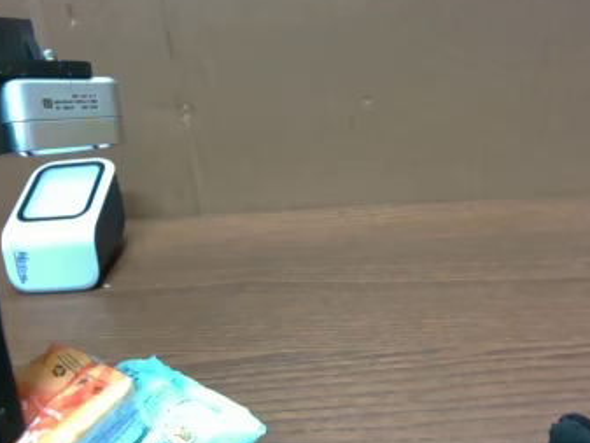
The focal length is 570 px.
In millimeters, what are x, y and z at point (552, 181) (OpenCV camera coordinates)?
(272, -42, 610)

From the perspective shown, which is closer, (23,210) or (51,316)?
(51,316)

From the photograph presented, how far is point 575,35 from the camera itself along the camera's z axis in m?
0.549

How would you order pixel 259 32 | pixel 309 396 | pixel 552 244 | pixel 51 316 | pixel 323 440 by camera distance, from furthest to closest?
pixel 259 32 → pixel 552 244 → pixel 51 316 → pixel 309 396 → pixel 323 440

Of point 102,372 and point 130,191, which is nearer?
point 102,372

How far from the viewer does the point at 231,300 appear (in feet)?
1.577

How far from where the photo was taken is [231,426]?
204mm

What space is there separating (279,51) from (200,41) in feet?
0.265

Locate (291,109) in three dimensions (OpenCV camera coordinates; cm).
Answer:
(-0.4, -11.7, 59.9)

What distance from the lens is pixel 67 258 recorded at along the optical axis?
50.0 centimetres

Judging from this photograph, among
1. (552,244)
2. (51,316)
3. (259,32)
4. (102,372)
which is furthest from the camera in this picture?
(259,32)

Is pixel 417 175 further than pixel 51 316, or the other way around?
pixel 417 175

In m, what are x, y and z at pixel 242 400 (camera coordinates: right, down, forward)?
(-0.035, 0.117, 0.368)

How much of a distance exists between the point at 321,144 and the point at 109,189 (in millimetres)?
224

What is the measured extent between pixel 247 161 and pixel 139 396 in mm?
434

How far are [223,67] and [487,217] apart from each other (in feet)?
1.021

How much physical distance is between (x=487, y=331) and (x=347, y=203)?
0.858 feet

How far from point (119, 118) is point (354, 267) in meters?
0.341

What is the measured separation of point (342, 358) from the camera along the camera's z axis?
0.400 m

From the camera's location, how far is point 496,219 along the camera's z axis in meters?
0.577

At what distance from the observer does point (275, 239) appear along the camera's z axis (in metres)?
0.580

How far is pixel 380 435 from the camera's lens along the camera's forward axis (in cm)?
33.2

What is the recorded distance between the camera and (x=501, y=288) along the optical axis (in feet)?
1.518
